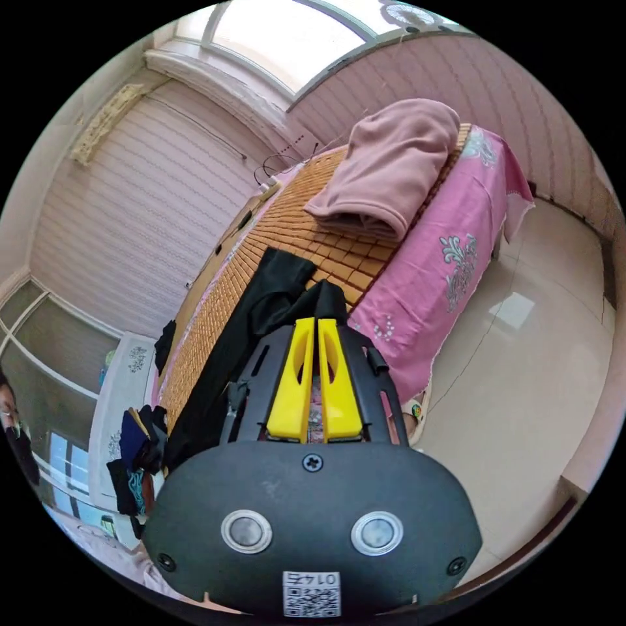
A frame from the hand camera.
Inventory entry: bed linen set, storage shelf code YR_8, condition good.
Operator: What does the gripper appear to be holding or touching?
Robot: Black fabric
Operator: Please estimate how far the pink sheet at (444, 261) lies from the folded pink garment at (391, 169). I need it in inches. Tell me briefly.
Robot: Straight line: 6.1 inches.
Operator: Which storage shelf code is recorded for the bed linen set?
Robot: YR_8
Operator: Are the camera and the folded pink garment at (391, 169) less than 16 inches apart? (Y/N)
Robot: Y
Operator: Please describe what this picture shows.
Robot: A gripper with yellow fingers is positioned over a bed with a brown mat and a pink cover, on which black fabric and a folded pink item are lying.
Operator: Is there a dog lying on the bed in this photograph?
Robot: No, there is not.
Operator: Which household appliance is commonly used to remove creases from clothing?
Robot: An iron
